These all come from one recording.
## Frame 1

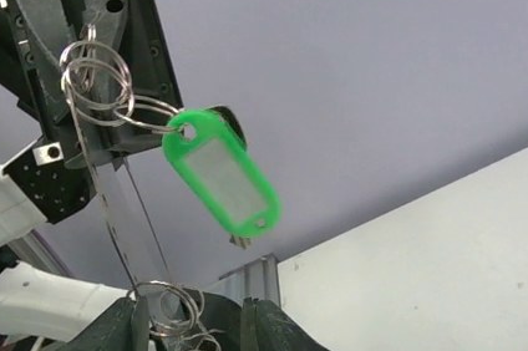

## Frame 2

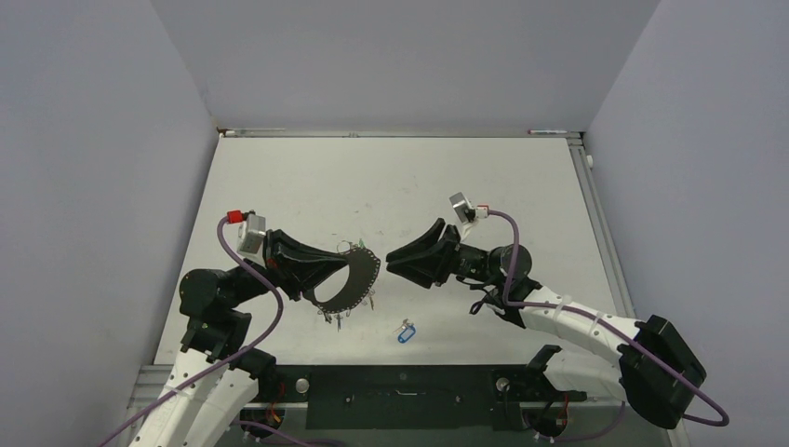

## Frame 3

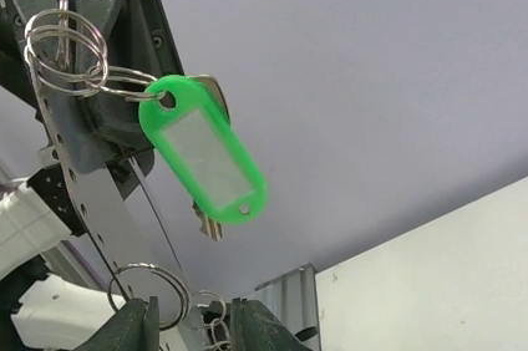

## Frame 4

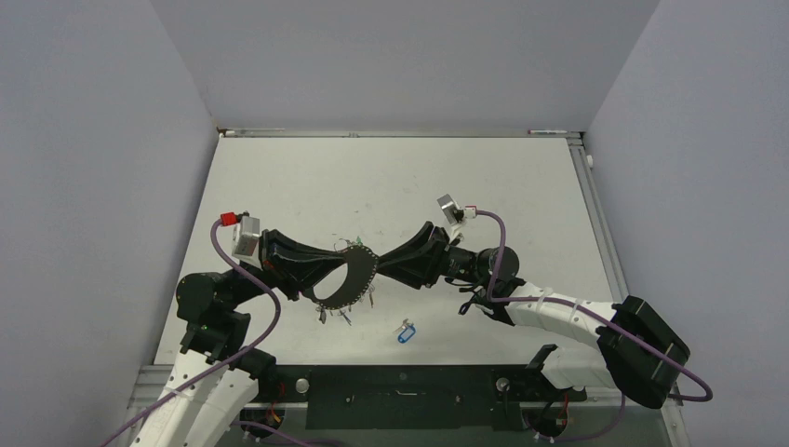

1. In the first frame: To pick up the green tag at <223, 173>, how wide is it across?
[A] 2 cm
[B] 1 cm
[A]
